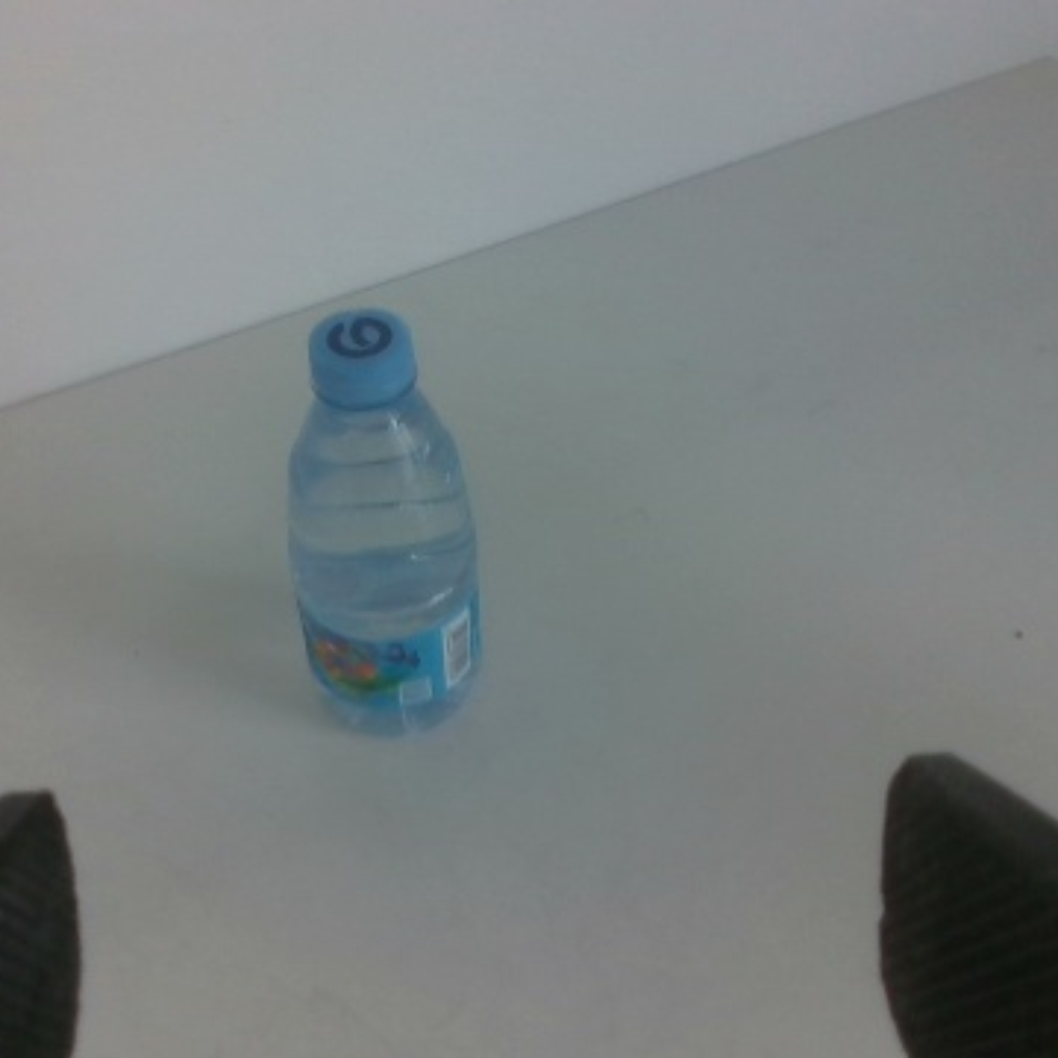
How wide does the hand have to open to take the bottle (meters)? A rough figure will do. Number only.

0.06

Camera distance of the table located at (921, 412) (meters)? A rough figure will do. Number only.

0.61

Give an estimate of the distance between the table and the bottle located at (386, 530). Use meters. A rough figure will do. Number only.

0.31

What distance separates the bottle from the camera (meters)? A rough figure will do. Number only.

0.41

